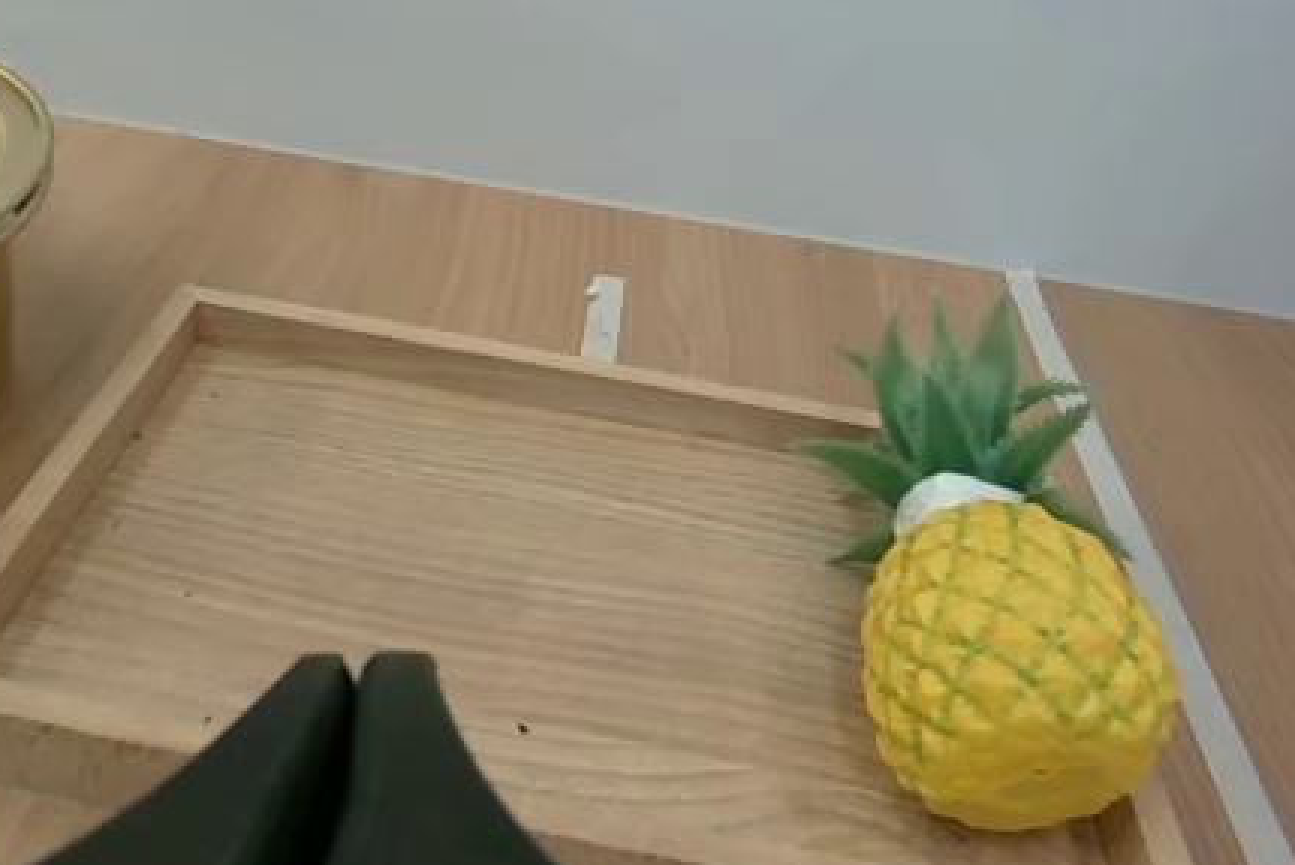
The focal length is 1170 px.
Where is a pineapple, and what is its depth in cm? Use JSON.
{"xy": [1019, 679], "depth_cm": 21.5}
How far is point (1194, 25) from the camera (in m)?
0.408
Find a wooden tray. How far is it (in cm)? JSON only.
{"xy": [284, 483], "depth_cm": 31.2}
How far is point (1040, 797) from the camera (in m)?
0.223
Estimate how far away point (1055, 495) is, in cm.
27.6
